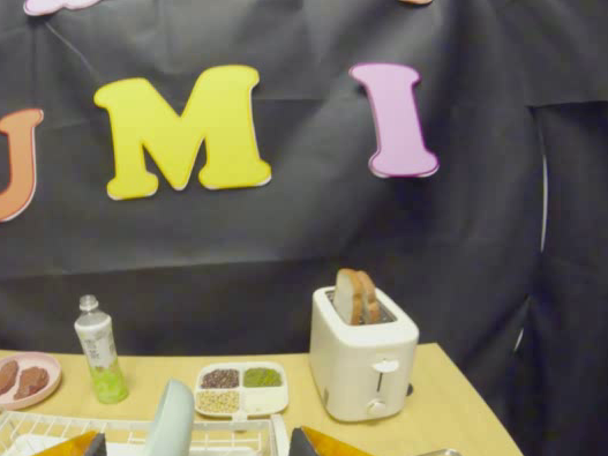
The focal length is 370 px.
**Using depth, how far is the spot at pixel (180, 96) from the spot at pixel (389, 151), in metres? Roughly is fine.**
about 0.47 m

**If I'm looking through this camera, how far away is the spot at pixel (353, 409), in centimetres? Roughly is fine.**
about 49 cm

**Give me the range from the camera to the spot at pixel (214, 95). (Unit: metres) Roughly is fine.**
about 0.74 m

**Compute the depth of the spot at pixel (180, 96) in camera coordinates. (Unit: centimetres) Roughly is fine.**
about 72 cm

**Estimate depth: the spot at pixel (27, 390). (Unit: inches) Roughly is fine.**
about 18 in

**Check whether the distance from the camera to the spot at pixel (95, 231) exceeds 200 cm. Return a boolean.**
false

